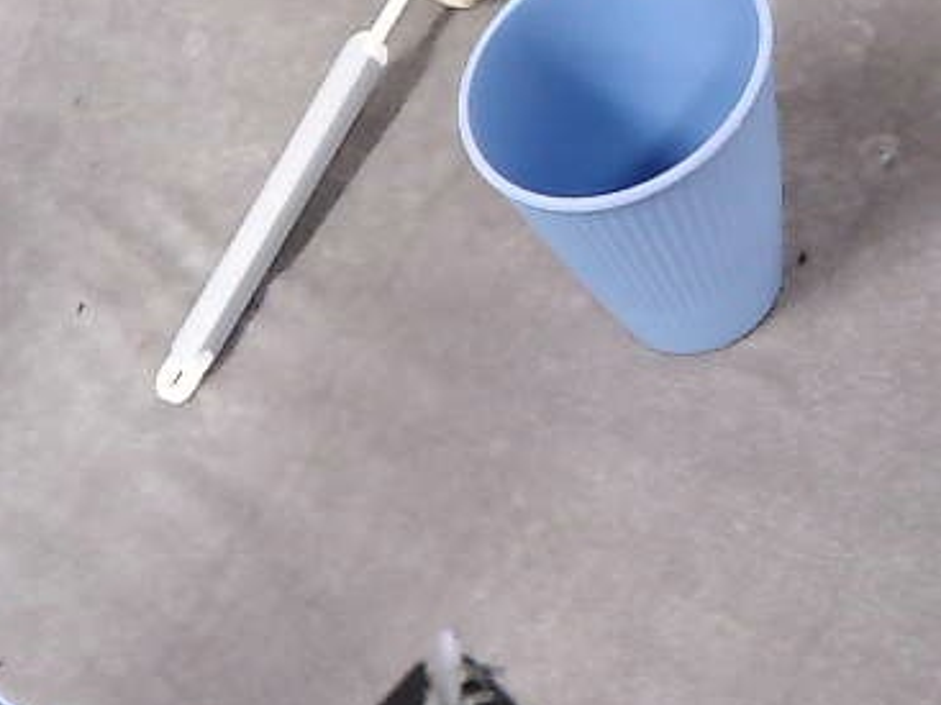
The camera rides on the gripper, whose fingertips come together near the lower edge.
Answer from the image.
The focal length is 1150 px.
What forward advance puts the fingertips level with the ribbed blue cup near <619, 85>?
Along the tool axis, the ribbed blue cup near <619, 85> sits beyond the tool tip by 25 cm.
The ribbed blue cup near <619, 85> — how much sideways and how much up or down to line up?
Lining up the fingers on the ribbed blue cup near <619, 85> means moving them 5 cm to the right and 5 cm up.
